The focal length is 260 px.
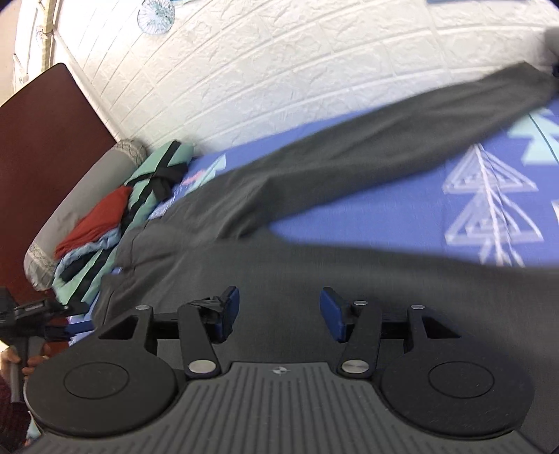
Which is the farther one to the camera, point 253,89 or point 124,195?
point 124,195

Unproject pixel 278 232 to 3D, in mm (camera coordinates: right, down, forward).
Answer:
(0, 6, 287)

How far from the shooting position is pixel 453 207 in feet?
0.61

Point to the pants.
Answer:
(314, 163)

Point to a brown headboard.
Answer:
(45, 129)

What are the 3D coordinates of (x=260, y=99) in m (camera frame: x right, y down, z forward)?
(-0.043, -0.291, 0.543)

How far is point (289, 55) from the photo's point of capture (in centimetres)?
43.2

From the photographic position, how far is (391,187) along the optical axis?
0.24 metres

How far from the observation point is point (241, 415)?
0.04m

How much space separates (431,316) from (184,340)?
8.2cm

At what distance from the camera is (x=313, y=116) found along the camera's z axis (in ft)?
1.72

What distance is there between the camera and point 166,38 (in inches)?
18.72

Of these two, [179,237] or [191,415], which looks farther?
[179,237]

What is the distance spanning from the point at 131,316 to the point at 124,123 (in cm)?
98.3

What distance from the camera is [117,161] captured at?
29.72 inches

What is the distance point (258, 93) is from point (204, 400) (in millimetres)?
593

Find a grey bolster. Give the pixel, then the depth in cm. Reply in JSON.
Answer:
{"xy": [80, 195], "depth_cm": 64.9}

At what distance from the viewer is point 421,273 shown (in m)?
0.16

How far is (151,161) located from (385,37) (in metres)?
0.67

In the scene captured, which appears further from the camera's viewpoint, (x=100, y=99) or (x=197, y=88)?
(x=100, y=99)
